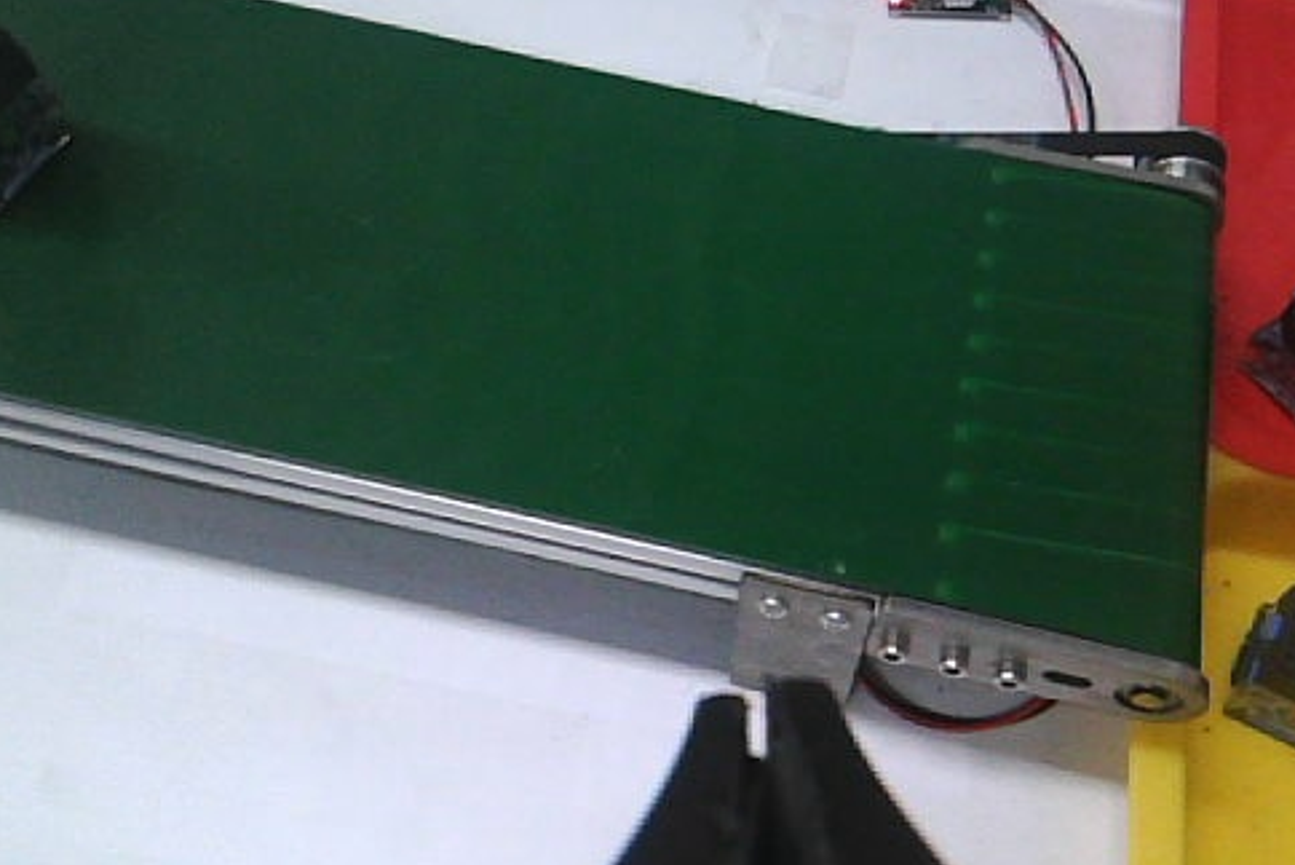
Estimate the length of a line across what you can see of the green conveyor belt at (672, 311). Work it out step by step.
Physical size ~ 31.8 cm
Edges: (44, 171), (1203, 430)
Apparent size = sqrt((1203 - 44)**2 + (430 - 171)**2) = 1188 px
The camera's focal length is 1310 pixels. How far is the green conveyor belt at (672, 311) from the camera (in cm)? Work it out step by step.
Depth = focal length * physical size / apparent size = 1310 * 31.8 / 1188 = 35.1 cm
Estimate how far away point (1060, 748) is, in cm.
36.9
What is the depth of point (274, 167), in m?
0.368
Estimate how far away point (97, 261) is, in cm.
34.7
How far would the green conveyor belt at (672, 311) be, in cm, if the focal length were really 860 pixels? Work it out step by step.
Depth = focal length * physical size / apparent size = 860 * 31.8 / 1188 = 23.0 cm
